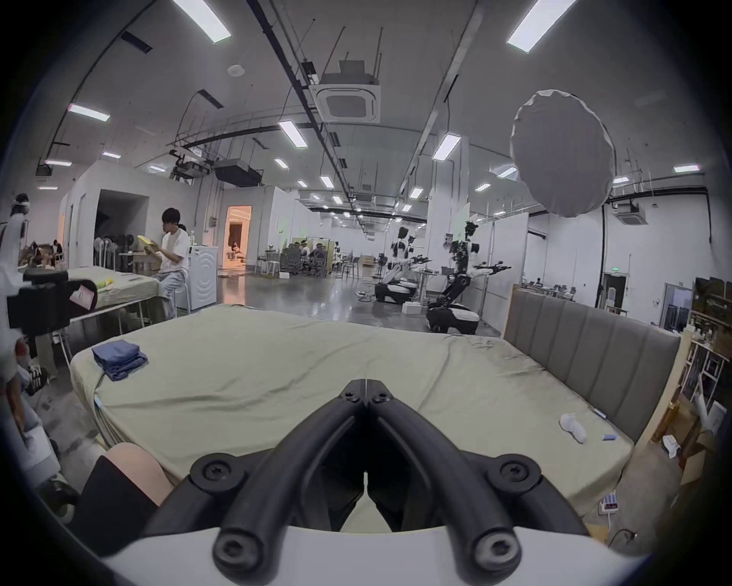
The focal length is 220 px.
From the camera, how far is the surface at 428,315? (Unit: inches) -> 111 inches
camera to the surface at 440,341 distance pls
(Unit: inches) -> 46 inches
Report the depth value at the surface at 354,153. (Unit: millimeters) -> 7422 millimeters
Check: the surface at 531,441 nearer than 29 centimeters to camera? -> no
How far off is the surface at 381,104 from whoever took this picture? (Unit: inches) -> 178 inches
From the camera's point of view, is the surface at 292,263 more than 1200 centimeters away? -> no
